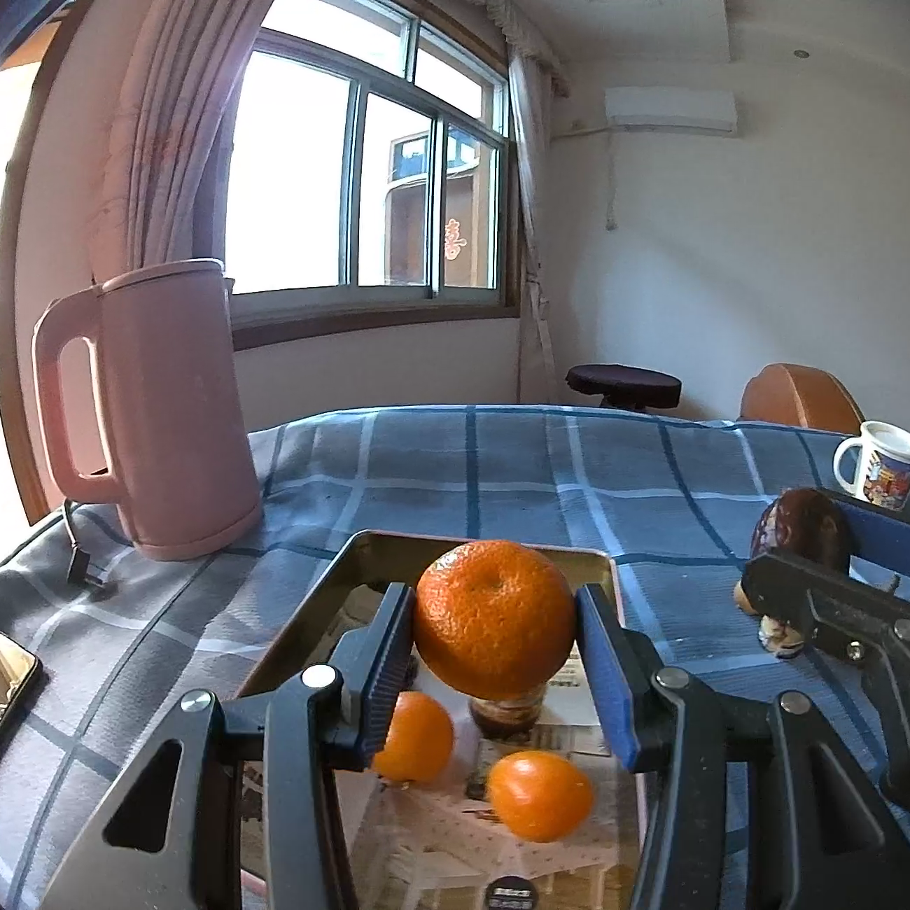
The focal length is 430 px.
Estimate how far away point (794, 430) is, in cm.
45.6
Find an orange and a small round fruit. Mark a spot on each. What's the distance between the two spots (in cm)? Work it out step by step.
Orange: at (496, 617), depth ≈ 10.3 cm
Small round fruit: at (418, 737), depth ≈ 14.0 cm
Gap across the image ≈ 6.8 cm
Depth gap = 14.0 - 10.3 = 3.7 cm
Distance = √(gap across the image² + depth gap²) = √(6.8² + 3.7²) = 7.7 cm
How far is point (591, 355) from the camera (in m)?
2.60
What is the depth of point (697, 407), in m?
2.39
